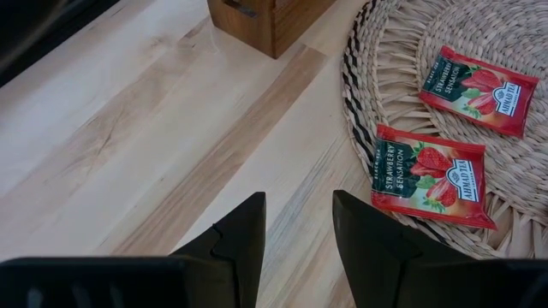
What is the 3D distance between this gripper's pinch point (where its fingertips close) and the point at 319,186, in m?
0.09

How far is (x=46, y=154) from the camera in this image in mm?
206

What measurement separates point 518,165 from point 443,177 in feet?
0.20

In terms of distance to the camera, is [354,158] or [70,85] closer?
[354,158]

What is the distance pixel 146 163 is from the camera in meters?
0.20

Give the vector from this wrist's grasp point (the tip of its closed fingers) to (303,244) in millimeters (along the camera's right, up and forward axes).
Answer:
(8, -36, 66)

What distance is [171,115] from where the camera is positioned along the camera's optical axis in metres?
0.22

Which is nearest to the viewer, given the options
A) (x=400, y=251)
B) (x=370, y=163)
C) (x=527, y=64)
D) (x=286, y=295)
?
(x=400, y=251)

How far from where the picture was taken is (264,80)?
233 millimetres

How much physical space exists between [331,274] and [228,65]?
18.4 cm

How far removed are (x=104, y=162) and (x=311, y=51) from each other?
190mm

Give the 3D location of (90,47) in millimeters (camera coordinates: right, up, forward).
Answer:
(-170, 101, 252)

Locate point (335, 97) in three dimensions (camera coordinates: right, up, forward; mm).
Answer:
(48, 48, 224)

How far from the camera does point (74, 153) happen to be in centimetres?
20.6

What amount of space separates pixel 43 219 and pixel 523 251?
0.31 m

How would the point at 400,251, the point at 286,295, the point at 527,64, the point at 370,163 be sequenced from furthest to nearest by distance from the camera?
the point at 527,64
the point at 370,163
the point at 286,295
the point at 400,251

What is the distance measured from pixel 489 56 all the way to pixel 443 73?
0.05 m

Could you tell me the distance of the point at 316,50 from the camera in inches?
9.71

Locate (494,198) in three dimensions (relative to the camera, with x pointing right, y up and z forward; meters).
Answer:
(0.146, -0.028, 0.183)

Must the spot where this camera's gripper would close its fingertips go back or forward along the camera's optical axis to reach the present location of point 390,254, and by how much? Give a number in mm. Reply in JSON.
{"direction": "back", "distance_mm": 47}

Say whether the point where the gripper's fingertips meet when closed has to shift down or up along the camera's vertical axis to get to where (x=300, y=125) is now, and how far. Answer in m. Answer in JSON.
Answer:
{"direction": "up", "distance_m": 0.043}

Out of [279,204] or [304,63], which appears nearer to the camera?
[279,204]

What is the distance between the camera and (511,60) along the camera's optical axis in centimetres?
23.2

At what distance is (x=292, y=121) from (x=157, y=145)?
10.4 cm

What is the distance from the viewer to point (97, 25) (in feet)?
0.87

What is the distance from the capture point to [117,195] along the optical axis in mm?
192

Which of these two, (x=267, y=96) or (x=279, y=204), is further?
(x=267, y=96)
